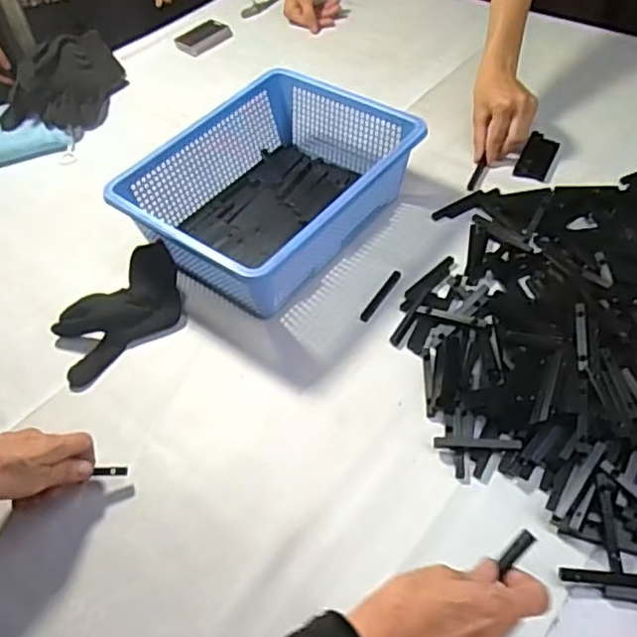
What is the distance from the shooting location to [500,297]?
69.5 centimetres

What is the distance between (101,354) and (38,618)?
269 mm

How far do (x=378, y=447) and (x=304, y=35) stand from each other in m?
0.86

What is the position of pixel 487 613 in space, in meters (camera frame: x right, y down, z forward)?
(0.099, 0.173, 0.380)

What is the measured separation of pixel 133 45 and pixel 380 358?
83.3cm

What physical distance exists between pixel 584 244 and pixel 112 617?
23.98 inches

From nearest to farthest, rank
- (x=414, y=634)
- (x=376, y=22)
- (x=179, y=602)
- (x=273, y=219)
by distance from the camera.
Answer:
1. (x=414, y=634)
2. (x=179, y=602)
3. (x=273, y=219)
4. (x=376, y=22)

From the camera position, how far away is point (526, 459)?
22.81 inches

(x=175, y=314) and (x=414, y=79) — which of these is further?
(x=414, y=79)

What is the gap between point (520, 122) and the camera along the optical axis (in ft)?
2.72

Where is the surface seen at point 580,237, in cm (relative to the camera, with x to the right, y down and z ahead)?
(30.3, -9.3, 75.0)

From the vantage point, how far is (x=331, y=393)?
0.65m

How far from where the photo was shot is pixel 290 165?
0.89 meters

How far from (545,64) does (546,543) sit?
31.72 inches

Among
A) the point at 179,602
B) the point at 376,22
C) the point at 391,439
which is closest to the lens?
the point at 179,602

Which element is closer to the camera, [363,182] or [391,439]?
[391,439]

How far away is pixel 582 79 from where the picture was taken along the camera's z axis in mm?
1013

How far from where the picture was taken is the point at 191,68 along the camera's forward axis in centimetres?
115.4

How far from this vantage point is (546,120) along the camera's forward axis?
0.95m

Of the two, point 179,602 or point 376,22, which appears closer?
point 179,602

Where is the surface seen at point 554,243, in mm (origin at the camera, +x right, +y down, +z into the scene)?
(270, -86, 742)

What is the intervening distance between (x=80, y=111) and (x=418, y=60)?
555 millimetres

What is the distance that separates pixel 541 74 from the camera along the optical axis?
3.392 feet
